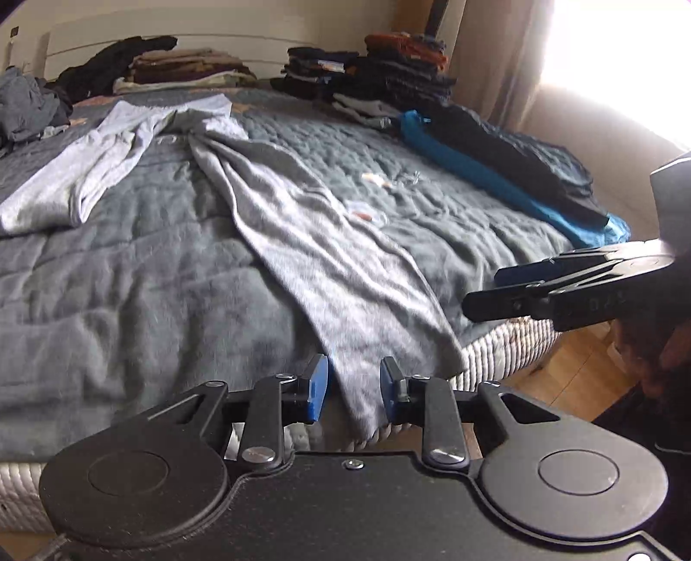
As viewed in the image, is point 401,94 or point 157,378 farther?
point 401,94

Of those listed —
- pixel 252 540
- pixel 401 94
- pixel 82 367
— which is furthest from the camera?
pixel 401 94

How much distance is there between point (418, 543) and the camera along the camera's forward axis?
0.121 ft

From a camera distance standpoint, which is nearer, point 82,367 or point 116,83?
point 82,367

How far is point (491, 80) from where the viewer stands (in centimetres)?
131.3

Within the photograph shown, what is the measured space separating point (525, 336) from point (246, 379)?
0.290m

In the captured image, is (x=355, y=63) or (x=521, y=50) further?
(x=521, y=50)

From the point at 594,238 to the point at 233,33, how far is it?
6.680 feet

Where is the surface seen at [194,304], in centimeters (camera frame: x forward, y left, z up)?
(18.3, 9.8, -1.2)

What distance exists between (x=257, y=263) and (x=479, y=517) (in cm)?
20.9

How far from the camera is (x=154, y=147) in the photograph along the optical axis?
0.432m

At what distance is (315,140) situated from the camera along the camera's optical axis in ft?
1.938

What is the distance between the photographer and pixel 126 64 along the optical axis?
0.908 m

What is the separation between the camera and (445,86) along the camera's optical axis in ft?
2.565

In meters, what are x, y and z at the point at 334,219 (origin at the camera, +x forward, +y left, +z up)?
(0.304, 0.018, 0.062)

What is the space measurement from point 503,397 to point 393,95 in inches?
33.36

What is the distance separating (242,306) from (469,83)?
1.899 metres

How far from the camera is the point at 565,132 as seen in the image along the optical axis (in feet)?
3.780

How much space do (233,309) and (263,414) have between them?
0.119m

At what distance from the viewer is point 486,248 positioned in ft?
1.074

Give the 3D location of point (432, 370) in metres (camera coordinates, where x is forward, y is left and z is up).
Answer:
(0.222, -0.057, -0.062)

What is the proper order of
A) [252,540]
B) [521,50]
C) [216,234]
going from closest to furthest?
[252,540] < [216,234] < [521,50]

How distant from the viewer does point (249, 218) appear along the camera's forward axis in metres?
0.269
